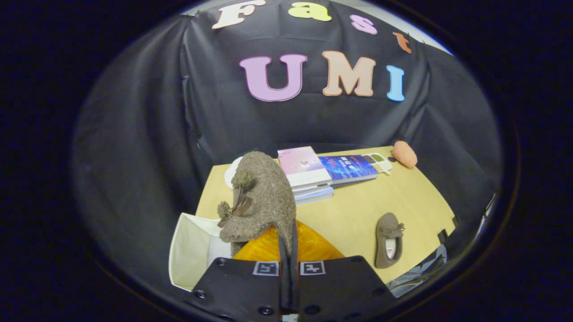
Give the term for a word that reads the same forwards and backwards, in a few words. A palindrome
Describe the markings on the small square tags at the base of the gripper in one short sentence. The tags carry black-and-white blocky patterns, like fiducial markers.
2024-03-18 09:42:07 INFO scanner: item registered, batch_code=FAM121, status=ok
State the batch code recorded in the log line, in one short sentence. The batch code is FAM121.
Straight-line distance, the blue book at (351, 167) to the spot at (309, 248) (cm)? approximately 59.1 cm
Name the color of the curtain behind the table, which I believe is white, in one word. Black
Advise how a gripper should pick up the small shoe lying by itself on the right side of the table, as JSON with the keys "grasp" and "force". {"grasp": "pinch one side wall at the shoe's opening", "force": "gentle"}
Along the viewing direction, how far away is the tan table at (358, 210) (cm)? approximately 48.1 cm
